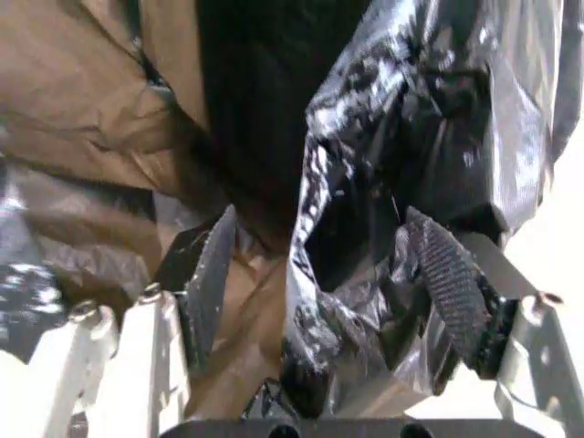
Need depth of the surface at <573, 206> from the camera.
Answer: Looks like 25.4 centimetres.
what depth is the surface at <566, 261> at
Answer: Around 28.4 centimetres.
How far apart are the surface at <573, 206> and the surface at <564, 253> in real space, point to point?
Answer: Approximately 4.5 centimetres.
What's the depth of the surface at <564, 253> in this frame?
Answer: Somewhere near 28.0 centimetres.
